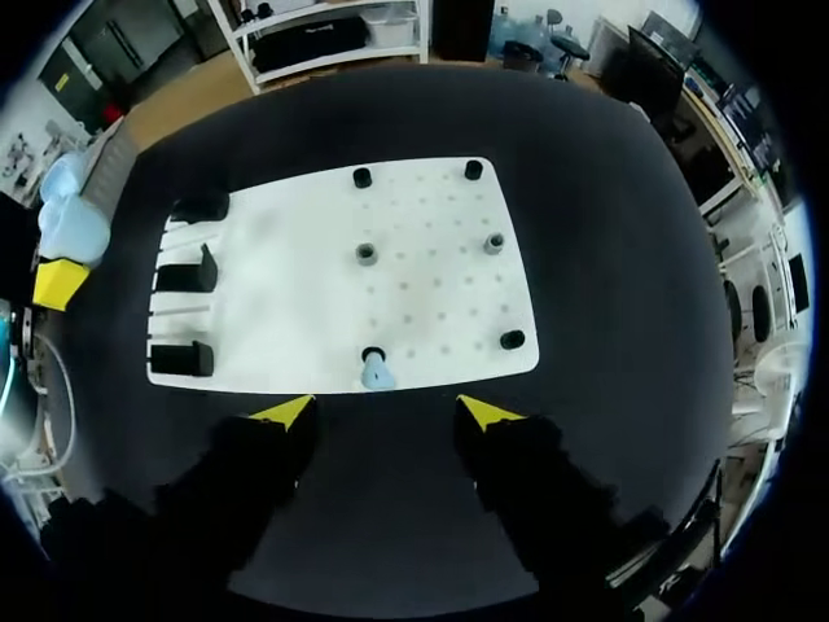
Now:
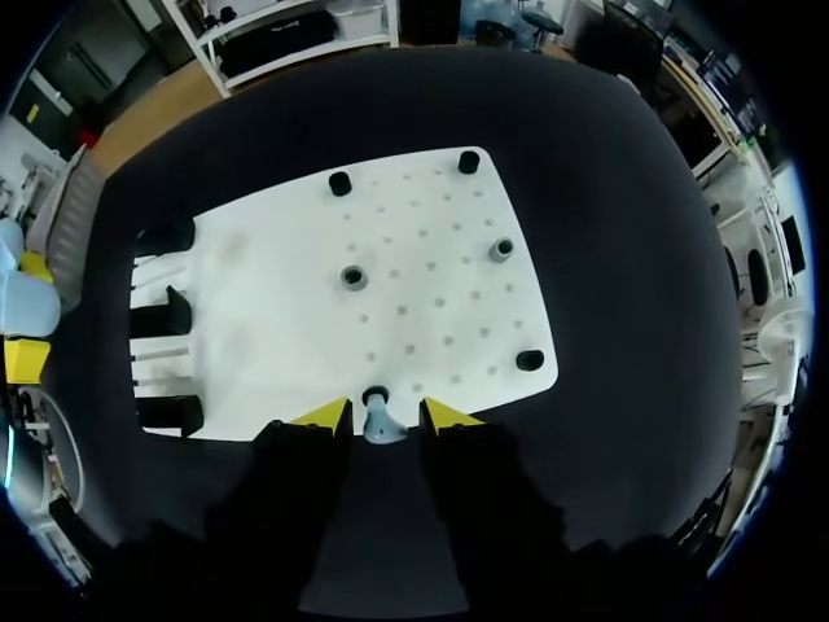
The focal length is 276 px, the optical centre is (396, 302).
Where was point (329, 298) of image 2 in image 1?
[342, 271]
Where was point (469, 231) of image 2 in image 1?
[468, 227]
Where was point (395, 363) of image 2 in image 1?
[394, 330]
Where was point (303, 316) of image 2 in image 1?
[319, 284]
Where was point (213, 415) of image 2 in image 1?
[223, 366]
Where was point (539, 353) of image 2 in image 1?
[520, 333]
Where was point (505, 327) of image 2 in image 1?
[493, 310]
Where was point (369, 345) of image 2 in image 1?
[373, 312]
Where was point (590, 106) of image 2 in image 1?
[595, 129]
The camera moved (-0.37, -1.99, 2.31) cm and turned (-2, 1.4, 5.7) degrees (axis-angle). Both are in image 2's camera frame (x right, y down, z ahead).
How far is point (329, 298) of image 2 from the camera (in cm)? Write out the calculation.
Same point in image 1: (342, 271)
Lens distortion: small
With the camera's turn undone = (342, 271) rotated by (2, -1.4, -5.7) degrees = (331, 267)
Shift in y = 267 − 298 = -31 px
Pixels from centre = 267 − 302 = -35 px
Depth = (focal length × move down − pixels from centre × move ahead) / shift = (276 × (-1.99) − (-35) × 2.31) / (-31) = (-549.24 − (-80.85)) / (-31) = -468.39 / (-31) = 15.1 cm
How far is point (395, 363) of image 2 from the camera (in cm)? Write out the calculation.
Same point in image 1: (394, 330)
Lens distortion: small
With the camera's turn undone = (394, 330) rotated by (2, -1.4, -5.7) degrees = (390, 321)
Shift in y = 321 − 363 = -42 px
Pixels from centre = 321 − 302 = 19 px
Depth = (focal length × move down − pixels from centre × move ahead) / shift = (276 × (-1.99) − 19 × 2.31) / (-42) = (-549.24 − 43.89) / (-42) = -593.13 / (-42) = 14.1 cm
